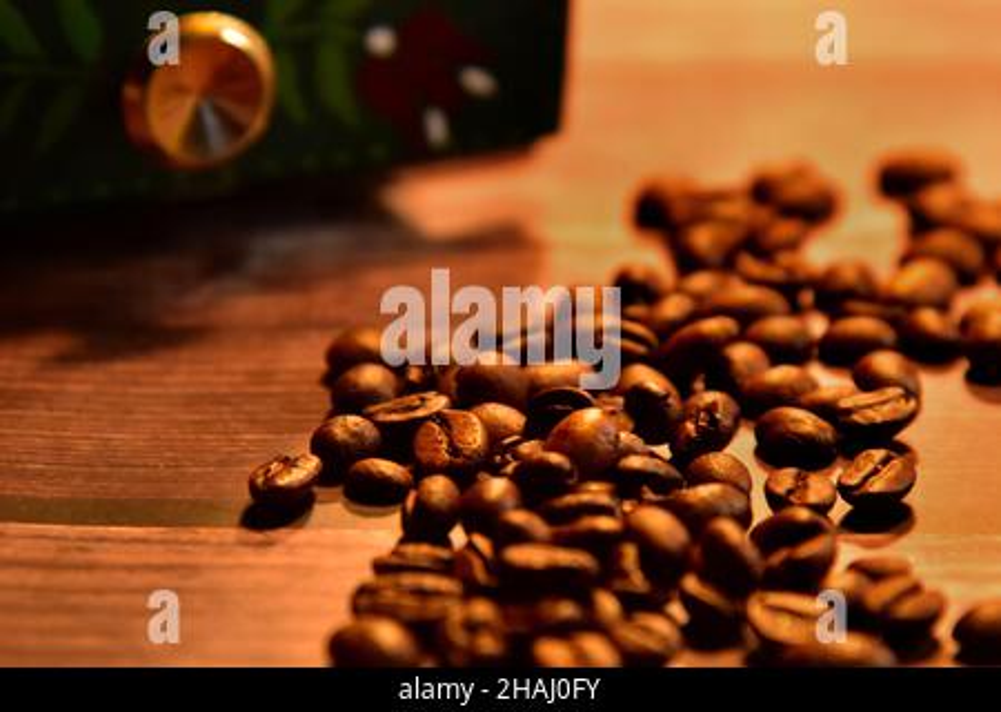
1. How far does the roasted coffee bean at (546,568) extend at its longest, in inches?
0.4
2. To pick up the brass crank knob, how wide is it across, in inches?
0.8
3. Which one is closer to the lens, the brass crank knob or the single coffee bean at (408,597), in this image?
single coffee bean
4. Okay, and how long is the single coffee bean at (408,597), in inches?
0.4
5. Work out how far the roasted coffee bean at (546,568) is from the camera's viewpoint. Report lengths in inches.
8.5
